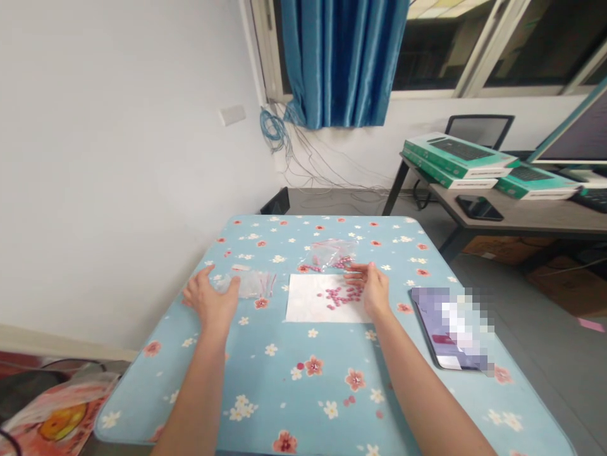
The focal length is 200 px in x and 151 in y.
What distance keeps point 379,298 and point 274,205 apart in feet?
3.919

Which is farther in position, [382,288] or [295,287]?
[295,287]

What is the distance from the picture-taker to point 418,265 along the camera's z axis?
0.474 metres

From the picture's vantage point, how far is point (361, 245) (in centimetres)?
54.0

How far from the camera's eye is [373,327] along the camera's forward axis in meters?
0.356

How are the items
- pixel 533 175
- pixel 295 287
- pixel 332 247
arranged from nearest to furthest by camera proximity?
1. pixel 295 287
2. pixel 332 247
3. pixel 533 175

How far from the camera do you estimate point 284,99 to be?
5.434 feet

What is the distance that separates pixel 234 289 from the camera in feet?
1.143

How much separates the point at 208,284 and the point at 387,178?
2.177 meters

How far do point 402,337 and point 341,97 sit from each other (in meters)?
1.906

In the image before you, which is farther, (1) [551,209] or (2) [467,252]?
(2) [467,252]

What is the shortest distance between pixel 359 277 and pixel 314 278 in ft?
0.321

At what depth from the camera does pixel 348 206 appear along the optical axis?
1.938 meters

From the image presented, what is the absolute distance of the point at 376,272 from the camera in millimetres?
378

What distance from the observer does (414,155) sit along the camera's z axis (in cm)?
92.5

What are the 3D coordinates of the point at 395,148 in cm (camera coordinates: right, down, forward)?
(85.2, -97.1, 184.9)

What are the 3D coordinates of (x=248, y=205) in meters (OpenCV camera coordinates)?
(-0.372, -0.204, 1.384)

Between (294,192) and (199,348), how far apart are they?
204.4 cm

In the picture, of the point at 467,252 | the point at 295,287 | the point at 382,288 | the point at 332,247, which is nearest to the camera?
the point at 382,288

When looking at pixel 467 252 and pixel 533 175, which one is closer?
pixel 533 175

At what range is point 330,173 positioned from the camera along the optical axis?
214.0 centimetres

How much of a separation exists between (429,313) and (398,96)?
206.6 centimetres

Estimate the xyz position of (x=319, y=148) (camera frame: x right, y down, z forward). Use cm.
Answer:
(15.7, -101.0, 192.7)
